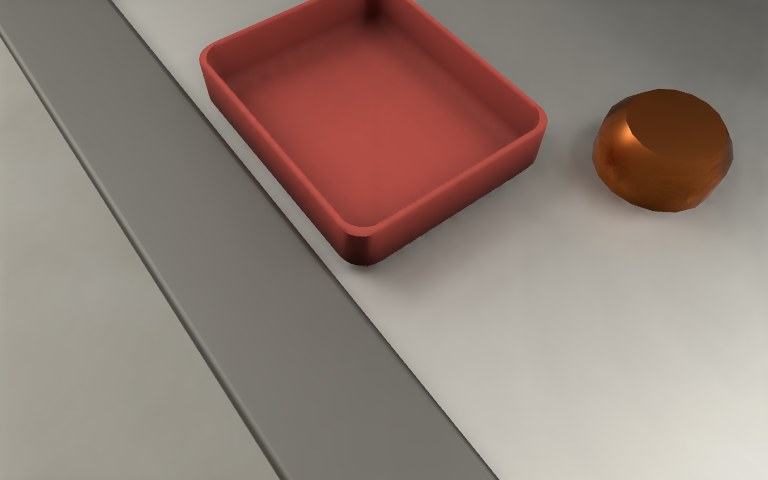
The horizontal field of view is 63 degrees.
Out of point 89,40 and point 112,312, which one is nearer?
point 89,40

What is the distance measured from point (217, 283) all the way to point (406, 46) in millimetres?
136

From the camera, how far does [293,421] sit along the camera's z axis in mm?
185

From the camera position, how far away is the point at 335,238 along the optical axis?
210 mm

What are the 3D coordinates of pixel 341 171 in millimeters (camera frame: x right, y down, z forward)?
(-16, -26, 239)

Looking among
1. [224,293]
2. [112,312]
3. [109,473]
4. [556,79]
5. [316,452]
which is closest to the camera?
[316,452]

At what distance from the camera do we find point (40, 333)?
1120mm

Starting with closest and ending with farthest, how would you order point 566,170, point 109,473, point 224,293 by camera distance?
point 224,293 → point 566,170 → point 109,473

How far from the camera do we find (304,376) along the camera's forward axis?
193 mm

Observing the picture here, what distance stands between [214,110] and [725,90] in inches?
8.51

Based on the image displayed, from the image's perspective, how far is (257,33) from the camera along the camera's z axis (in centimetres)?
25.4

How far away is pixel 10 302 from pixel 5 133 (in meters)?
0.43

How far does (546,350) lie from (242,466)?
90.4cm

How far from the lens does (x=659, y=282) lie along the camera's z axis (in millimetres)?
219

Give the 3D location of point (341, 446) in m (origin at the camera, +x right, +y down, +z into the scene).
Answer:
(-0.012, 0.059, 0.182)

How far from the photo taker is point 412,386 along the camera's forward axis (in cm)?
19.2

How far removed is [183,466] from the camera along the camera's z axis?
39.41 inches

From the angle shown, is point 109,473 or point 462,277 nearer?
point 462,277

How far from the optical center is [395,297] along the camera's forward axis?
21.4cm

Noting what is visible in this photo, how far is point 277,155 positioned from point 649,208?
13.7 centimetres

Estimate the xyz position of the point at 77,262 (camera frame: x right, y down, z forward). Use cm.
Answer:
(-58.1, 4.3, 120.1)

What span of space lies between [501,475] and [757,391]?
0.09m
